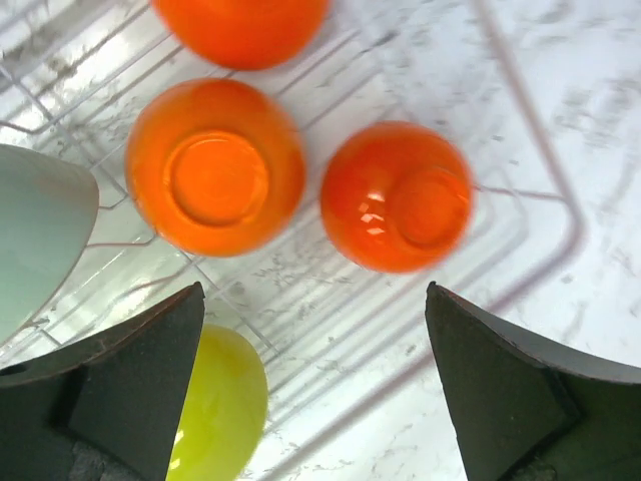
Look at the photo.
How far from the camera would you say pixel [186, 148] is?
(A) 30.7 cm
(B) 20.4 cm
(B)
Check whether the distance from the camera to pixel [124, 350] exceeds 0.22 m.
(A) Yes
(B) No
(B)
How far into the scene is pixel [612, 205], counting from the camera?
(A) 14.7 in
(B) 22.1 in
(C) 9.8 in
(A)
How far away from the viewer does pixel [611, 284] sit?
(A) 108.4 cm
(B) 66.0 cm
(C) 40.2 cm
(C)
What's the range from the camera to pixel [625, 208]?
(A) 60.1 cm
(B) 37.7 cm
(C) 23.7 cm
(B)
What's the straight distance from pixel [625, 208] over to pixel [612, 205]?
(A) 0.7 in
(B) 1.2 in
(A)
